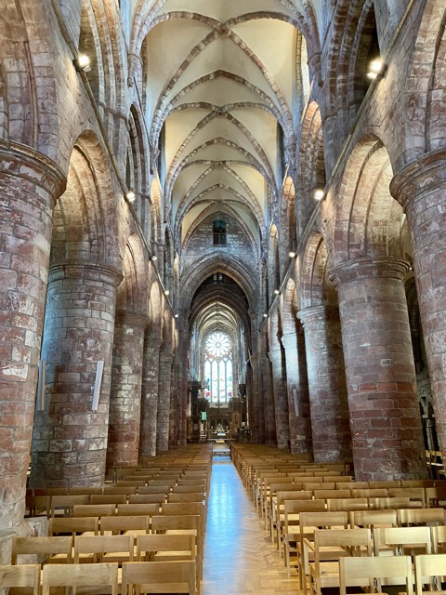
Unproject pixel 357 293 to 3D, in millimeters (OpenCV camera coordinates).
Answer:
(2837, -88, 9609)

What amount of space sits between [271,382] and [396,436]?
16741mm

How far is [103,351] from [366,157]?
669cm

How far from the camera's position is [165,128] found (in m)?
20.8

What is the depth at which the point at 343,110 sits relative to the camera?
1105 centimetres

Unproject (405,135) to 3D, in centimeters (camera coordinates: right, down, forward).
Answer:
(264, -235, 658)

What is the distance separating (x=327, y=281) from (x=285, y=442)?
32.1 ft

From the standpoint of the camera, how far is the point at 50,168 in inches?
231

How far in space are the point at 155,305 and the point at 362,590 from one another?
1440 cm

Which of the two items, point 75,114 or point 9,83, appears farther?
point 75,114

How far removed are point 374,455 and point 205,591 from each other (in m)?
5.00

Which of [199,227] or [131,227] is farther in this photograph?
[199,227]

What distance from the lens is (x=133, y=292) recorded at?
45.9 ft

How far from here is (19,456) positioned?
513 cm

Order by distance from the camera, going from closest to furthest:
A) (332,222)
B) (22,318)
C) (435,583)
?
(435,583) → (22,318) → (332,222)

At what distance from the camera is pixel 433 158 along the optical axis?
5918mm

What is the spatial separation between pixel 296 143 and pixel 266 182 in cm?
866

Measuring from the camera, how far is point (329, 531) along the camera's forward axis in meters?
3.83

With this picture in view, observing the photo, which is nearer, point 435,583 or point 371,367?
point 435,583

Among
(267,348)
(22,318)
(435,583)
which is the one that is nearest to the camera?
(435,583)

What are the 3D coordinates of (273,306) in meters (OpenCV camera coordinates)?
(2.50, 0.44, 22.47)

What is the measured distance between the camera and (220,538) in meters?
7.18

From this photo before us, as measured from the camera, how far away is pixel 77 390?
852cm
